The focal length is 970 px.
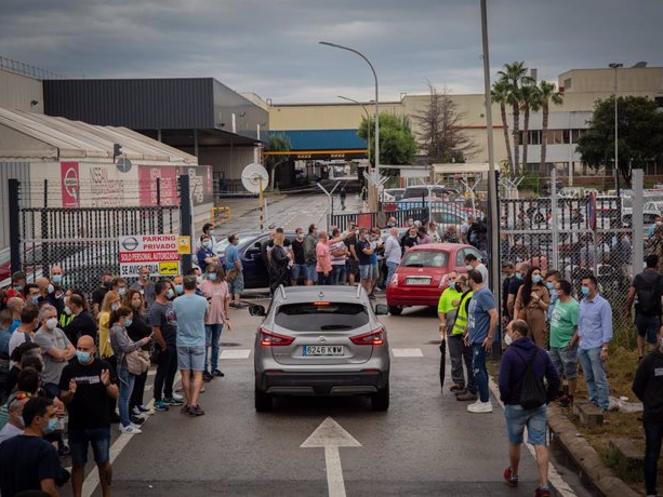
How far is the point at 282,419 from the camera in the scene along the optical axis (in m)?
12.4

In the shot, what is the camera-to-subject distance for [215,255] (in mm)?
23402

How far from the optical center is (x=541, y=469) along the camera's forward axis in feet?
29.3

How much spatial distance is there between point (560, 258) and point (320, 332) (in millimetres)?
7954

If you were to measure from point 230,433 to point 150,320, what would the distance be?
1951 millimetres

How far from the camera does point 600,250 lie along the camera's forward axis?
18.2 meters

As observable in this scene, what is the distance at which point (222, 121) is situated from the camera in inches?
2637

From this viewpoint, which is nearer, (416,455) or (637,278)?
(416,455)

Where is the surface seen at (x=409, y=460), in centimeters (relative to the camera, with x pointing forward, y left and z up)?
(1043, -84, -229)

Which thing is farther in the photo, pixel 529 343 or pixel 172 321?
pixel 172 321

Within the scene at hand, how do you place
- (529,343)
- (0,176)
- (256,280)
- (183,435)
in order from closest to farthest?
(529,343)
(183,435)
(256,280)
(0,176)

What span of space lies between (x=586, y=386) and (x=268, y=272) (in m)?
12.1

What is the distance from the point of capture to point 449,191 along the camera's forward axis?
4835cm

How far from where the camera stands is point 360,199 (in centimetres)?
6656

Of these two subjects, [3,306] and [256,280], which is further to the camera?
[256,280]

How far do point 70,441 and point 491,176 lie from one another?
9.60 m

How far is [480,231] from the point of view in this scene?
2630 centimetres

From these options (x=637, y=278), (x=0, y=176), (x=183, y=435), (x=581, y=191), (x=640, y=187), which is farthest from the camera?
(x=581, y=191)

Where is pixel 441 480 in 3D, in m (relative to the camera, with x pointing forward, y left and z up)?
(9.68, -1.10, -2.32)

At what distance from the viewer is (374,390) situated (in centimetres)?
1221

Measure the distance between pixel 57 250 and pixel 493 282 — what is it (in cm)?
818

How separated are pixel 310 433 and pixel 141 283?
5.52m

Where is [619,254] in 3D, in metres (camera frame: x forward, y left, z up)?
(17.95, -5.34, -0.11)
